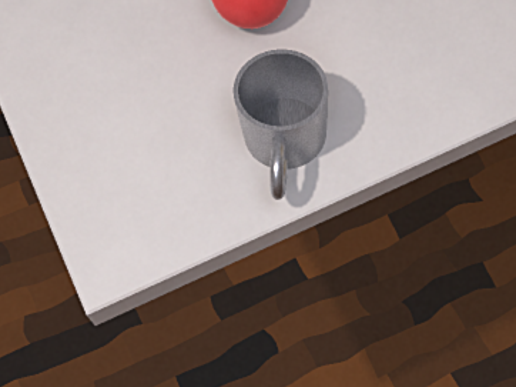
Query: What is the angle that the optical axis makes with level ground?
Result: ~64°
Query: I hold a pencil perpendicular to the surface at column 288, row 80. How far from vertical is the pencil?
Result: ~88°
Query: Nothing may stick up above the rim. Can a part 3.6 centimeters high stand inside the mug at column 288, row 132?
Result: Yes
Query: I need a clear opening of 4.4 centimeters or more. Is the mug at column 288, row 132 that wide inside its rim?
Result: Yes
